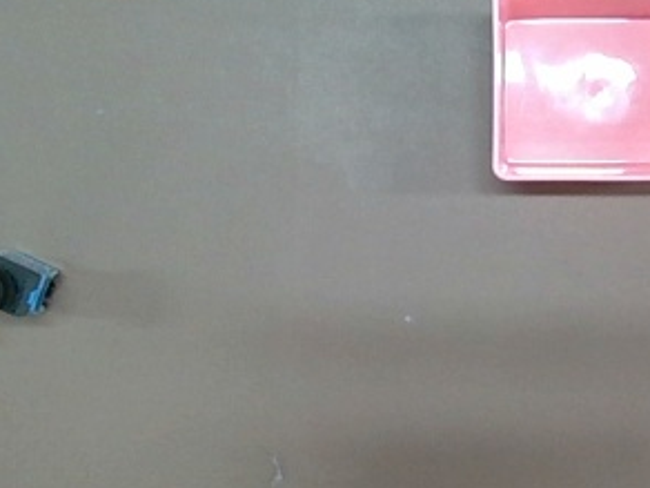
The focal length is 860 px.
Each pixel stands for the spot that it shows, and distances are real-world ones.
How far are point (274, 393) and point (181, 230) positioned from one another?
0.405 feet

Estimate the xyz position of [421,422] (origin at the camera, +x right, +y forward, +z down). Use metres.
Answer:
(0.065, 0.574, 0.120)

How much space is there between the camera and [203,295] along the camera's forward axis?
59.0cm

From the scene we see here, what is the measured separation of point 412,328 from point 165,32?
24.5 centimetres

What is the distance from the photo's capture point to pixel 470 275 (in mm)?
562

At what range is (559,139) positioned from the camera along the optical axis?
1.783 feet

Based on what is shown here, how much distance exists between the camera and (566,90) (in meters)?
0.541

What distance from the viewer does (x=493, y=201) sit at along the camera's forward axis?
556mm

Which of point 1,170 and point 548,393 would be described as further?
point 1,170

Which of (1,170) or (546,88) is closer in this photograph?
(546,88)

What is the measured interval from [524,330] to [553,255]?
5.4 cm

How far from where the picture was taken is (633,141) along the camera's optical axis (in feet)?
1.759

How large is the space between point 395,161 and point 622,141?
0.146 metres

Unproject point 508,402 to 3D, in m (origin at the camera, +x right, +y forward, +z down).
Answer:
(0.123, 0.564, 0.106)

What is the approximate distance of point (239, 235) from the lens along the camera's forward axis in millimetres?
584

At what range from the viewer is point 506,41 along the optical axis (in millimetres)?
545

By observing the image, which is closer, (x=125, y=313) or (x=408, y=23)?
(x=408, y=23)

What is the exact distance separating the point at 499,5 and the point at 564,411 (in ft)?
0.862

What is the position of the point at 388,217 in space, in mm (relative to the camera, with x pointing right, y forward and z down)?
(42, 567, -17)

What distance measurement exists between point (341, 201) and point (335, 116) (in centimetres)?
5.4

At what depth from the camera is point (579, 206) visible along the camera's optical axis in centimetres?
54.7
